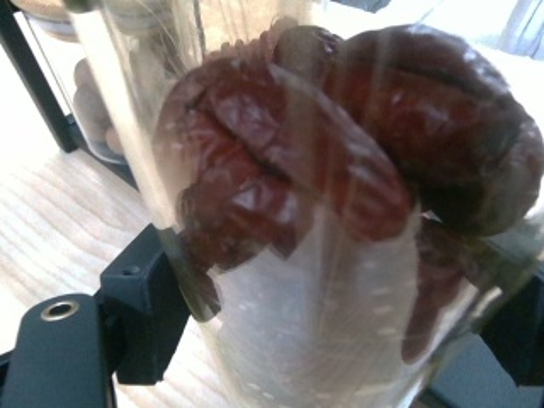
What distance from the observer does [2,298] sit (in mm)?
171

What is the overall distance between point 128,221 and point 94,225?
0.057 feet

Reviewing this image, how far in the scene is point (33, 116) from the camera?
0.859 ft

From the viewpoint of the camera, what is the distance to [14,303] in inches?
6.67

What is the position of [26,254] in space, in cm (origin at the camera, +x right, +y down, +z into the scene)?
(-12.1, 2.5, 18.7)

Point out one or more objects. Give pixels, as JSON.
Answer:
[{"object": "clear glass jar", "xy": [332, 255]}]

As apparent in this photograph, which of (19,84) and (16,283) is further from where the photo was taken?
(19,84)

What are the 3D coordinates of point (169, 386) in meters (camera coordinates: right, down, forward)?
(-0.040, 0.072, 0.146)

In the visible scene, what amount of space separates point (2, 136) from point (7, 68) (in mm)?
92

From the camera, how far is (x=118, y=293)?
0.069 meters

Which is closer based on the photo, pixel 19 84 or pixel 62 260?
pixel 62 260

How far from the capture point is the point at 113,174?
0.224 metres

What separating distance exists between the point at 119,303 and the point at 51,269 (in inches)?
5.38

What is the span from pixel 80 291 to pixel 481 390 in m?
0.172

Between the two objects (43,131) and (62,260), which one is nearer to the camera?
(62,260)

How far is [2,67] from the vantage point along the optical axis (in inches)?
11.98

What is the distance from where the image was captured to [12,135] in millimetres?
248

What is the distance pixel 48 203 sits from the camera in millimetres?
209
